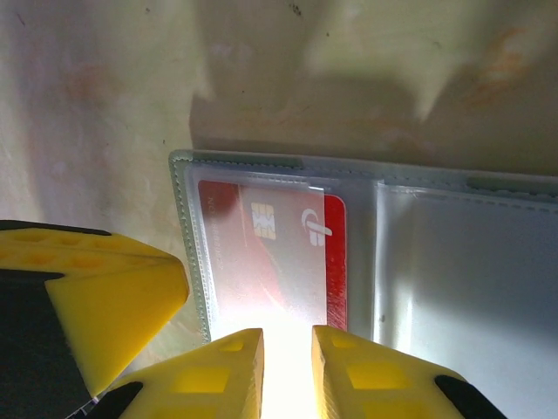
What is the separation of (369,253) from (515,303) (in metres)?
0.032

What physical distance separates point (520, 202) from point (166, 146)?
4.85 inches

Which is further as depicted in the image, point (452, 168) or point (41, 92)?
point (41, 92)

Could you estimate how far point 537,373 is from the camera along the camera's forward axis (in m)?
0.069

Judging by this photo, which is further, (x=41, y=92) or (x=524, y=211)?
(x=41, y=92)

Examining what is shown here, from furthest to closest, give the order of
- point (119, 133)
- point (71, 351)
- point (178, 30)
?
point (119, 133), point (178, 30), point (71, 351)

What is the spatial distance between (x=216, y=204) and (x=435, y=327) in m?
0.075

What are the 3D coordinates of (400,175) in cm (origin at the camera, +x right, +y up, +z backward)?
(2.8, 0.8, -8.1)

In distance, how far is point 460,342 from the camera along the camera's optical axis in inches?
3.05

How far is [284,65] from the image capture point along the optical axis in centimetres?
9.3

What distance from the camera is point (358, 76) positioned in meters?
0.082

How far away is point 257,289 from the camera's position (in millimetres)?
117

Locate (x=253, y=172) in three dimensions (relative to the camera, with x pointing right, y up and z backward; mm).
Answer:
(-9, 11, -104)

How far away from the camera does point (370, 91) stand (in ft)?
0.266

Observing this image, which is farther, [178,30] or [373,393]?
[178,30]

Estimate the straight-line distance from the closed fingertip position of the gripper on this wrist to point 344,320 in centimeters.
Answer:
1.7

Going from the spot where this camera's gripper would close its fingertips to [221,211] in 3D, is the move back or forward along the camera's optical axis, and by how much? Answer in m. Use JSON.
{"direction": "forward", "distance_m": 0.022}

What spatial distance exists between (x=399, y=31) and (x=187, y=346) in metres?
0.181

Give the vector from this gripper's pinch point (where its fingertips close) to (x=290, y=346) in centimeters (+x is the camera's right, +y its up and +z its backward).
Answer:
(0.1, -1.1, -2.4)

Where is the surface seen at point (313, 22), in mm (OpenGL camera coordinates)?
(8, 47, -85)

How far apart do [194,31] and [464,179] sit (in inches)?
3.68

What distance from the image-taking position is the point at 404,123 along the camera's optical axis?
0.078 metres

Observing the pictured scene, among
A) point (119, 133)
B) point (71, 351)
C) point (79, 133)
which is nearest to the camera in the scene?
point (71, 351)

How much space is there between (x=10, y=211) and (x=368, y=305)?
40.6 centimetres

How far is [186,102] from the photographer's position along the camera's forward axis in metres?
0.124

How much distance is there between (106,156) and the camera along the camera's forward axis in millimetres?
178

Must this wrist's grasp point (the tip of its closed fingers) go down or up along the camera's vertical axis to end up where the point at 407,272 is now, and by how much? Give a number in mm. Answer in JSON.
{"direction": "up", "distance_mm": 22}
